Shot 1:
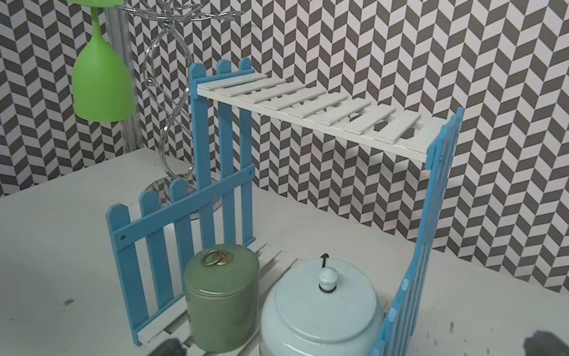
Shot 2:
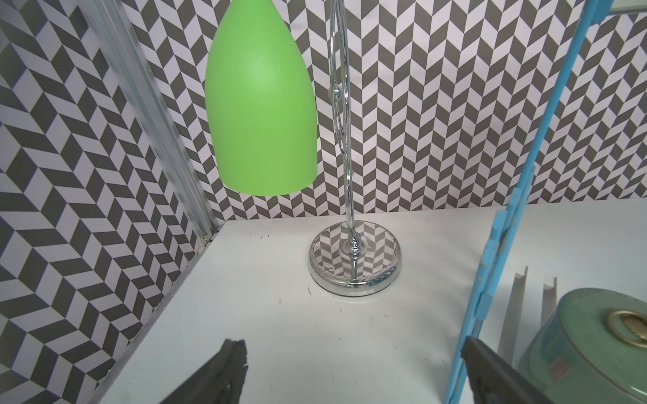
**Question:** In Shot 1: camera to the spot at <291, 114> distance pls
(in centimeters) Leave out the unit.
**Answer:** 33.6

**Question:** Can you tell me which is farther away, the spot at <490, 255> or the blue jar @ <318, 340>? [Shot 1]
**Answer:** spot at <490, 255>

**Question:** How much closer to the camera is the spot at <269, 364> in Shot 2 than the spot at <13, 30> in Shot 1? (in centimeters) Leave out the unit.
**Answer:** 47.5

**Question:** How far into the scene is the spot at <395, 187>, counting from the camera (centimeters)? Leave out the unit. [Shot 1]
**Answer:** 60.1

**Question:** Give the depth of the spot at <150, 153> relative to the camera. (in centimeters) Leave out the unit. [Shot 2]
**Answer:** 36.2

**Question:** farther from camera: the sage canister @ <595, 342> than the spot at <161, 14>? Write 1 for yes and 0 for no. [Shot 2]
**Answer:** 0

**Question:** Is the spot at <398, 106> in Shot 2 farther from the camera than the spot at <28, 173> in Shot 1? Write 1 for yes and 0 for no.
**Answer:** 0

